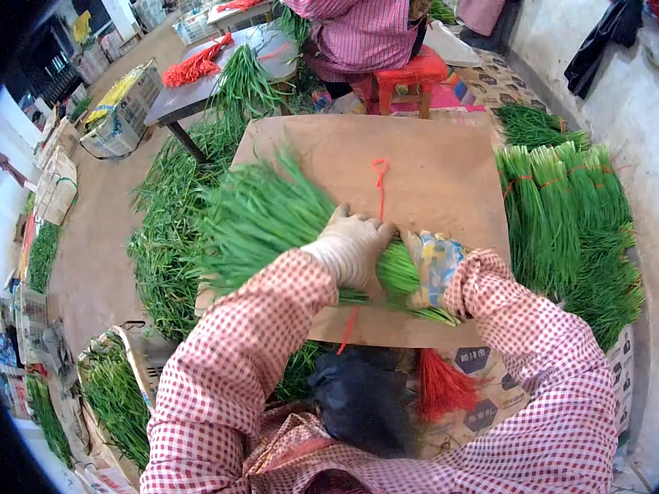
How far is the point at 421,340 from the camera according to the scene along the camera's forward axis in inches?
14.93

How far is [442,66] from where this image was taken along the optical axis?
2.195 feet

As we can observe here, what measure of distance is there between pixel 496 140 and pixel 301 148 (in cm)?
98.2

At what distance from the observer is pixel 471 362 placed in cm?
66.7

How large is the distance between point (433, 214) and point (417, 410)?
0.636 m

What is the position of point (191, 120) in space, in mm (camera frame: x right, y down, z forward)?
(-807, -703, 1157)

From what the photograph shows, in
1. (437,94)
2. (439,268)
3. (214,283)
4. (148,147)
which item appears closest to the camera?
(439,268)

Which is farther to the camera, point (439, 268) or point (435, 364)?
point (435, 364)

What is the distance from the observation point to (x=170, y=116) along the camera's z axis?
70.0 centimetres

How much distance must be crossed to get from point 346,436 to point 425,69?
1013 millimetres

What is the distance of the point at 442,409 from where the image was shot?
2.033 feet

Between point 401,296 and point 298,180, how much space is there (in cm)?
27.2

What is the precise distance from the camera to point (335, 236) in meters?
0.327

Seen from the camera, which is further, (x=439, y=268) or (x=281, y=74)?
(x=281, y=74)

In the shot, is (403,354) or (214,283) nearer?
(214,283)

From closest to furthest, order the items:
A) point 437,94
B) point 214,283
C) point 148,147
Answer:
point 214,283 → point 437,94 → point 148,147

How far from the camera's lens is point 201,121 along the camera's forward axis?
1.187 metres

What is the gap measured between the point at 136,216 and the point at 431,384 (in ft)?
5.151

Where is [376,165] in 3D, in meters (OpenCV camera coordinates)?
(0.091, -0.160, 0.470)

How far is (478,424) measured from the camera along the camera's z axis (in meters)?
0.599

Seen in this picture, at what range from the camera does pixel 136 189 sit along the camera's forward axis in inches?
45.66

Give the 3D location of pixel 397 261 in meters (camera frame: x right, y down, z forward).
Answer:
(0.095, 0.021, 0.347)

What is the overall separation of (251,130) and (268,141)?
0.075 m
